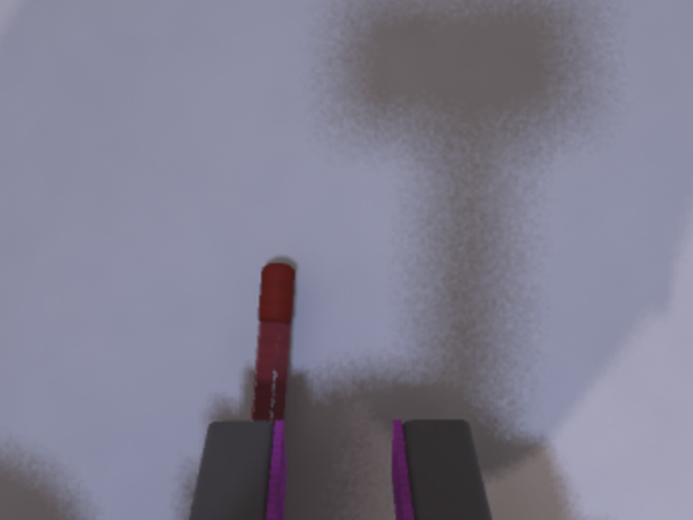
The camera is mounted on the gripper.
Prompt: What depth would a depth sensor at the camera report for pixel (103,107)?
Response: About 219 mm

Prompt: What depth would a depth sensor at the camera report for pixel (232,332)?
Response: About 190 mm

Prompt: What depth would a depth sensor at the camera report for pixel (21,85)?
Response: About 230 mm

